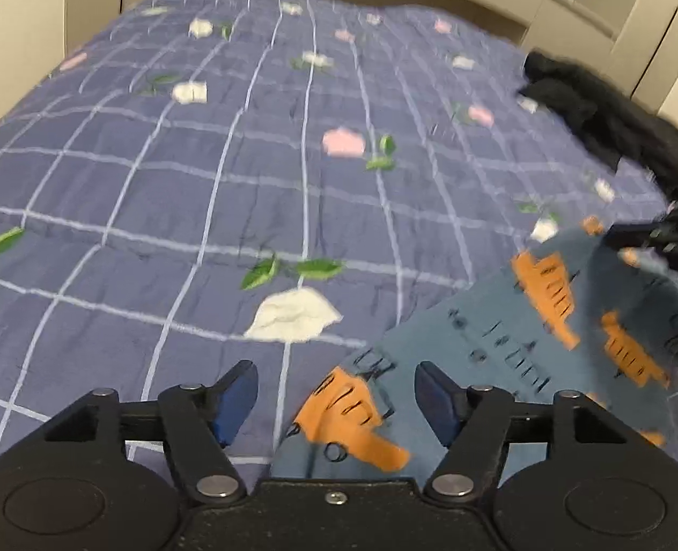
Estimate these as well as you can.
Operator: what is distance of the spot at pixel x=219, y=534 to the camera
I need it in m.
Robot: Roughly 0.048 m.
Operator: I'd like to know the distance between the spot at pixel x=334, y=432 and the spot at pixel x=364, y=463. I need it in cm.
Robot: 2.1 cm or so.
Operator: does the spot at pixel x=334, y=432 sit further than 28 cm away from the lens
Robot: no
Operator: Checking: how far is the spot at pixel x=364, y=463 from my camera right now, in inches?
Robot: That's 6.9 in.
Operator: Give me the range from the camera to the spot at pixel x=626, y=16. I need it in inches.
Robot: Roughly 48.1 in from the viewpoint.
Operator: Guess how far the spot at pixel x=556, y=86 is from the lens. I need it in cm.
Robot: The depth is 69.8 cm.
